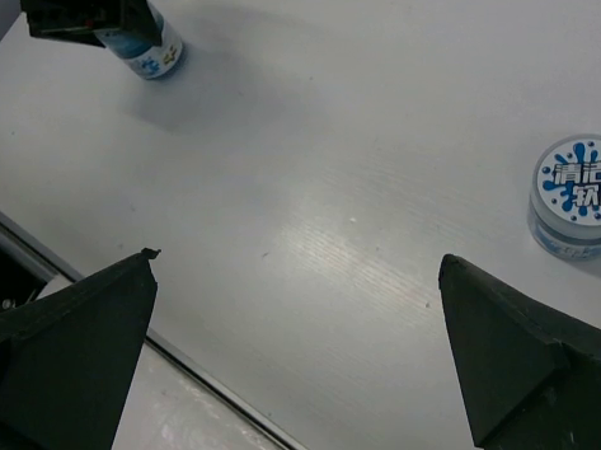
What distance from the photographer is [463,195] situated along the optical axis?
1.283 feet

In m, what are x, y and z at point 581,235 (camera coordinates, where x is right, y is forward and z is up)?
(0.172, 0.300, -0.007)

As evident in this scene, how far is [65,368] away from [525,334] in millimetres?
88

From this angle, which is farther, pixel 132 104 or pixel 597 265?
pixel 132 104

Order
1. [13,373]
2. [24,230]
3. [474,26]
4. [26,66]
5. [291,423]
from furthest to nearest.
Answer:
[26,66] → [24,230] → [474,26] → [291,423] → [13,373]

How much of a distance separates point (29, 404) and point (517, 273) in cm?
33.9

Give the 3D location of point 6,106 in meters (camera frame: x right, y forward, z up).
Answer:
(-0.383, 0.650, 0.155)

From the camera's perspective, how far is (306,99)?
0.476m

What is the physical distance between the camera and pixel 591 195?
0.292m

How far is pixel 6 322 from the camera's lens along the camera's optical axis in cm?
9.4

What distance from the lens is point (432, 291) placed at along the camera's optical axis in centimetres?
37.7

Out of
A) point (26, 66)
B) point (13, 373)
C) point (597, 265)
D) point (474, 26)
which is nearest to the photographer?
point (13, 373)

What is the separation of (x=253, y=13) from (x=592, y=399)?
54.5cm

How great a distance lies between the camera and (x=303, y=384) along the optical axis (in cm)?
39.2

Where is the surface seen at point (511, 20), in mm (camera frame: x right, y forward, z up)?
(186, 423, 179)

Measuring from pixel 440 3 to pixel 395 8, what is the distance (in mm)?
43

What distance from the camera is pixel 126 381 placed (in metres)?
0.132

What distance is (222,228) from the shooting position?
46.4 centimetres

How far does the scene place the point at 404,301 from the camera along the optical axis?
0.382 meters

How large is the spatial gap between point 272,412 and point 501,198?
242 millimetres

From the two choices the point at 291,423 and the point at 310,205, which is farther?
the point at 310,205

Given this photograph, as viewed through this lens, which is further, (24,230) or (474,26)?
(24,230)

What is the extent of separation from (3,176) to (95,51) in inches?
7.45
